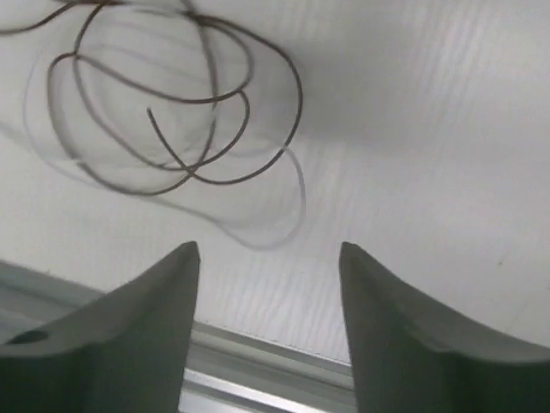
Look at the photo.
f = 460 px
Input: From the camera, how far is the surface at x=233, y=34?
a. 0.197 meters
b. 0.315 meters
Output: a
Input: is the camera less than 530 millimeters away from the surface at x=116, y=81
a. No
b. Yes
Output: b
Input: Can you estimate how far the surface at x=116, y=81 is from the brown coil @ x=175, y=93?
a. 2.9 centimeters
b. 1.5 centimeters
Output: a
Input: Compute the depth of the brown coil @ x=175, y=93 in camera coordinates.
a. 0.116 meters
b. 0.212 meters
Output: b
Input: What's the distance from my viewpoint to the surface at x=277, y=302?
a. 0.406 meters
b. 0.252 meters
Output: b
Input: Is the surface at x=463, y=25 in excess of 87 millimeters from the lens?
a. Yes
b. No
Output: a
